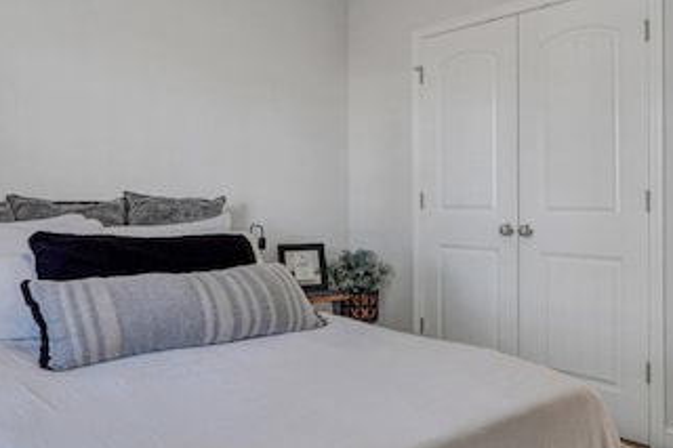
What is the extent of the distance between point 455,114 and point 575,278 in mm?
1088

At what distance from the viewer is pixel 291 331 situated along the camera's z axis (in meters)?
2.21

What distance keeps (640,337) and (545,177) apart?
83 cm

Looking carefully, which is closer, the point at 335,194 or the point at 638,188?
the point at 638,188

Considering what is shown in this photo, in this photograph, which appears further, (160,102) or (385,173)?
(385,173)

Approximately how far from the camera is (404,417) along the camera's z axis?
1416 millimetres

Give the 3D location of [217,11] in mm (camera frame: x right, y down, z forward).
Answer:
(-677, -1197, 3403)

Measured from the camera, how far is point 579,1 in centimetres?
303

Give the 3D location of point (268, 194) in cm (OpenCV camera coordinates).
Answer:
(-42, -18, 368)

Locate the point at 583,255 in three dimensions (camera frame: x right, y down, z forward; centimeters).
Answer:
(114, 14, 309)

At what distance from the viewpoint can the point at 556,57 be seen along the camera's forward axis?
10.3 feet

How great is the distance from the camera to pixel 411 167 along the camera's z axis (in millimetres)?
3816

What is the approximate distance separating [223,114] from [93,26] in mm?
856

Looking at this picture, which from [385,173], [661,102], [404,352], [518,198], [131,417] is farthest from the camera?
[385,173]

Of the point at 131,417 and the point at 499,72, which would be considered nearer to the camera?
the point at 131,417

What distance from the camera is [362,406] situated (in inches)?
57.8

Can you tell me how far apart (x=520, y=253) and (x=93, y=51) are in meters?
2.37

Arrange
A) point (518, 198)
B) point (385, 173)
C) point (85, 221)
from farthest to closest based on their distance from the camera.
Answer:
point (385, 173), point (518, 198), point (85, 221)

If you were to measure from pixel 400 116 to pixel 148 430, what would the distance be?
292 cm

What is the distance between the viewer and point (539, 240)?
3248 mm

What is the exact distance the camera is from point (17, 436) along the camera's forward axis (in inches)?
47.6

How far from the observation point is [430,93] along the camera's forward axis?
12.1 feet

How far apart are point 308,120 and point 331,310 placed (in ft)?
3.86
